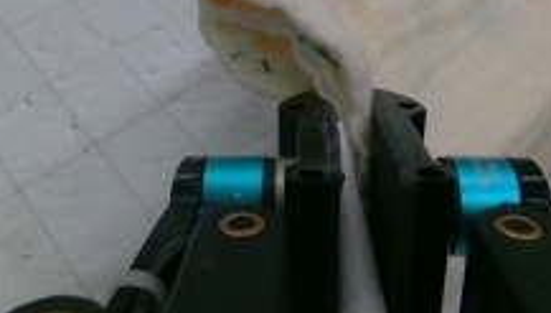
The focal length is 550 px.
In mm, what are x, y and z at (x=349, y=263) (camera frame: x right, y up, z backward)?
(11, -16, -85)

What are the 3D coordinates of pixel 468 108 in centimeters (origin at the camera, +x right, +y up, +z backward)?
(5.0, 1.3, -14.2)

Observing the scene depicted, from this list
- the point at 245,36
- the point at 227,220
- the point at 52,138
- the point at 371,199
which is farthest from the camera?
the point at 52,138

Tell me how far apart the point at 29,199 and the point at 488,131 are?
11.1 centimetres

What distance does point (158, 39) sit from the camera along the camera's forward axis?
15.7 cm

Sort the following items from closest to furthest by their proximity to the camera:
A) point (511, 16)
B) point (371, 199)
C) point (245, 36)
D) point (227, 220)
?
point (227, 220), point (371, 199), point (245, 36), point (511, 16)

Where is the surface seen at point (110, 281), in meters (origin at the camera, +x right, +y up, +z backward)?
(-0.035, -0.027, -0.122)

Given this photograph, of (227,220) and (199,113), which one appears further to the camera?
(199,113)

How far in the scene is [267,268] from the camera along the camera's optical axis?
0.07 meters

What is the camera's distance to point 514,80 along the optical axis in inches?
5.86

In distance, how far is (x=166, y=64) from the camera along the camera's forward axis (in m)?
0.15

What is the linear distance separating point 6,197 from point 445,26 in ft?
0.41

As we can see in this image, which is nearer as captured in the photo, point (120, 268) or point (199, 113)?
point (120, 268)

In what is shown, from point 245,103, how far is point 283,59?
3.5 centimetres

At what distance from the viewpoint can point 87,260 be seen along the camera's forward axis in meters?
0.12

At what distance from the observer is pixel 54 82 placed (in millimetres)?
147

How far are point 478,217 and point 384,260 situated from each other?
19 millimetres

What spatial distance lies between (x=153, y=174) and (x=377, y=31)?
0.07 m

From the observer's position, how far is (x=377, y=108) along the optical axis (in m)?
0.10

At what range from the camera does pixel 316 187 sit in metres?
0.08

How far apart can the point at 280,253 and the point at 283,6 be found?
1.90 inches

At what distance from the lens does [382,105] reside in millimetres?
97

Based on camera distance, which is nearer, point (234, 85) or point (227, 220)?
point (227, 220)
